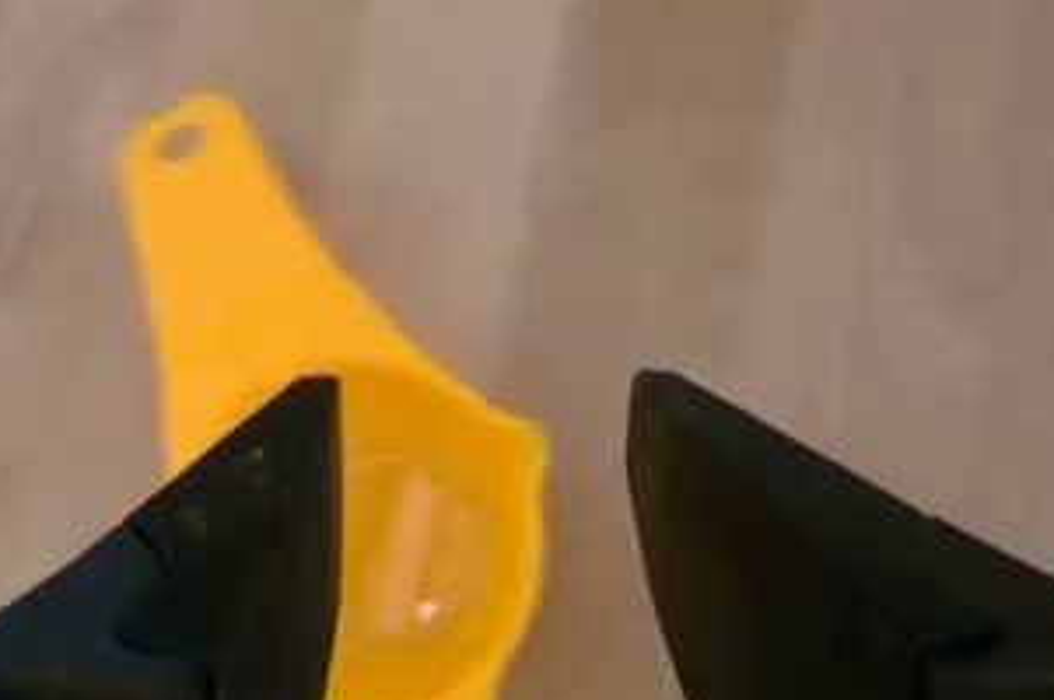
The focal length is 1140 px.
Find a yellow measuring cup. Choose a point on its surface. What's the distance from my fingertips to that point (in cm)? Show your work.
Where the fingertips would meet: at (489, 438), depth: about 11.0 cm
Yellow measuring cup: at (260, 316), depth: about 21.0 cm
Ahead = object depth - fingertip depth = 21.0 - 11.0 = 10.0 cm
Right of the fingertips: about -3.3 cm
Down from the fingertips: about -0.5 cm
Straight-line distance = sqrt(ahead^2 + right^2 + down^2) = sqrt(10.0^2 + (-3.3)^2 + (-0.5)^2) = 10.5 cm
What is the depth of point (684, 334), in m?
0.228
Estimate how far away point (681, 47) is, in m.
0.246
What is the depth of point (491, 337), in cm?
23.5
